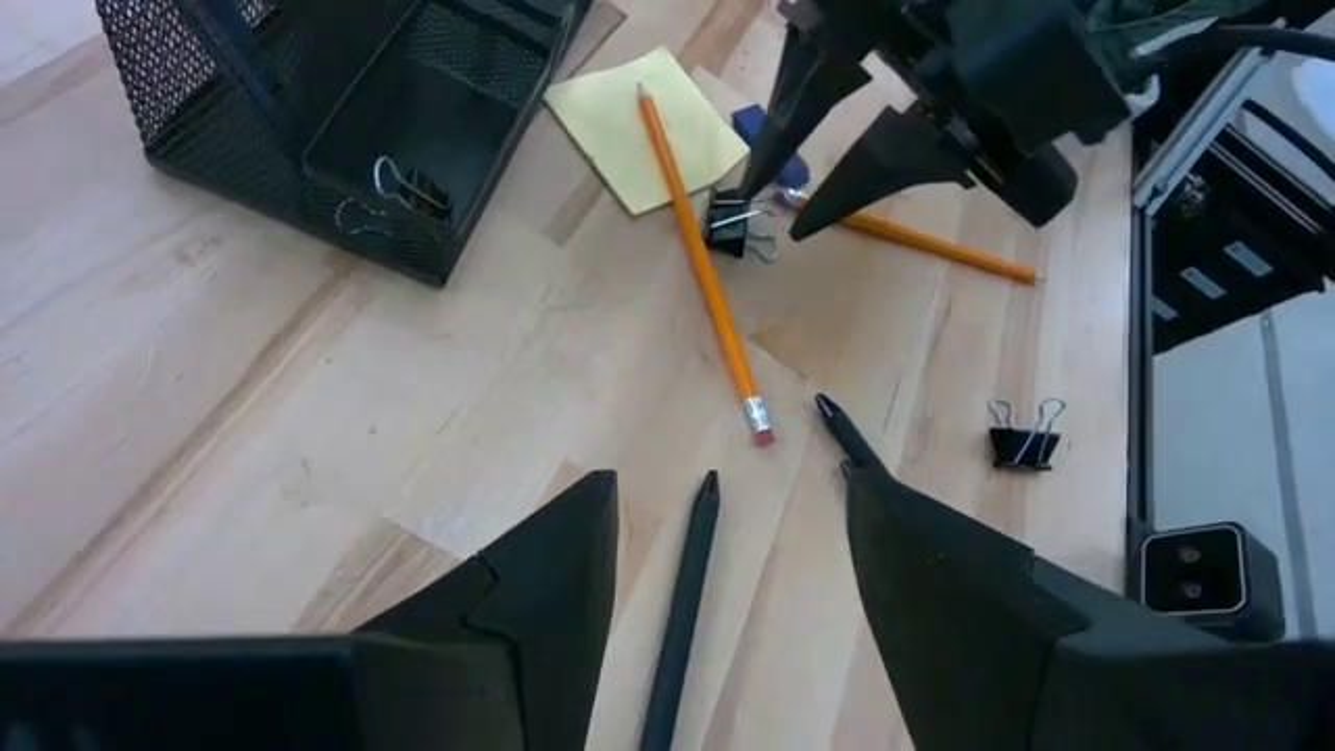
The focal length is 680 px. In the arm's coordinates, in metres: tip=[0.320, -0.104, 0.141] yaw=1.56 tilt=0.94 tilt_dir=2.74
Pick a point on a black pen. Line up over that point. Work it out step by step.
Black pen: pixel (683, 606)
Spot straight below the gripper: (510, 619)
Error right in the picture ≈ 0.058 m
Error up in the picture ≈ 0.008 m
Picture right, in the arm's axes = (cos(yaw), sin(yaw)) = (cos(1.56), sin(1.56)) = (0.011, 1.000)
Picture up, in the arm's axes = (-sin(yaw), cos(yaw)) = (-1.000, 0.011)
Move = error right · picture right + error up · picture up = 0.058 · (0.011, 1.000) + 0.008 · (-1.000, 0.011) = (-0.007, 0.058) m
New position = tip + move = (0.320, -0.104) + (-0.007, 0.058) = (0.313, -0.046) m
Length of the move = √((-0.007)² + 0.058²) = 0.058 m
Lined up already (within 0.02 m)? 0.058 ≥ 0.02, so no
